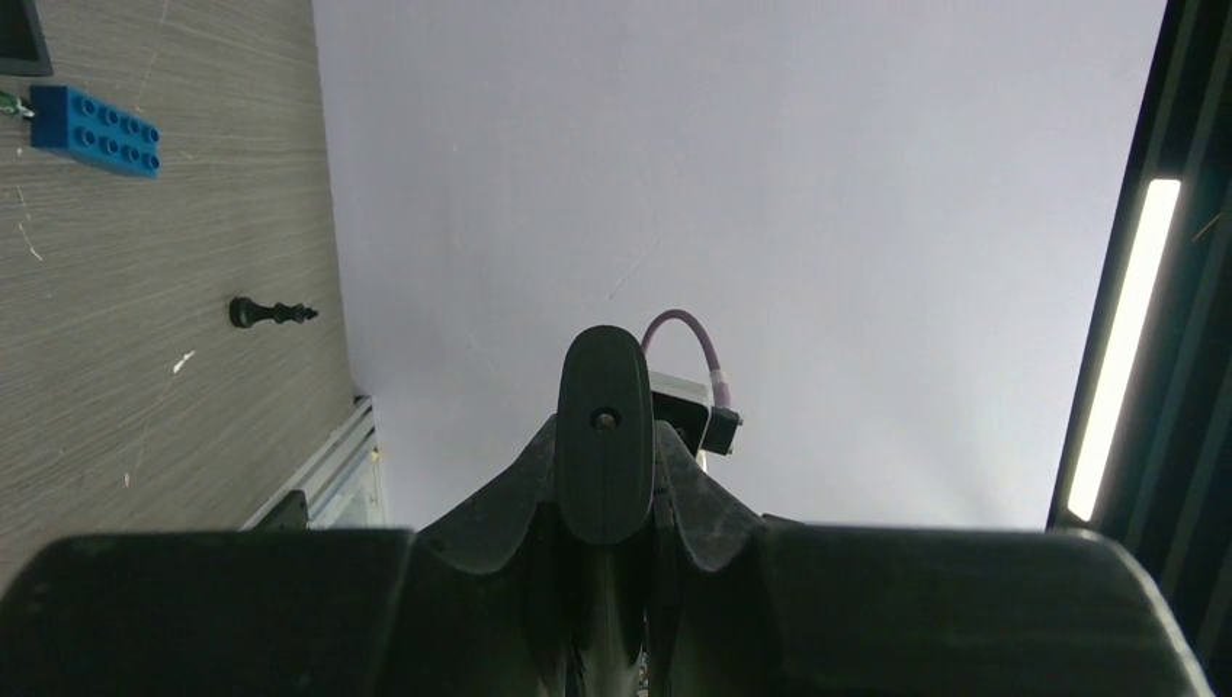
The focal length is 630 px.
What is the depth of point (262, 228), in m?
0.543
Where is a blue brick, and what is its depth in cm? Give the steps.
Location: (93, 128)
Edges: (85, 162), (104, 102)
Span in the image = sqrt((104 - 85)^2 + (162 - 102)^2) = 63 px
Physical span ≈ 3.5 cm
Distance from the camera = focal length * physical span / span in the image = 630 * 3.5 / 63 = 35.0 cm
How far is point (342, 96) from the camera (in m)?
0.674
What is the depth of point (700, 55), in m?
0.684
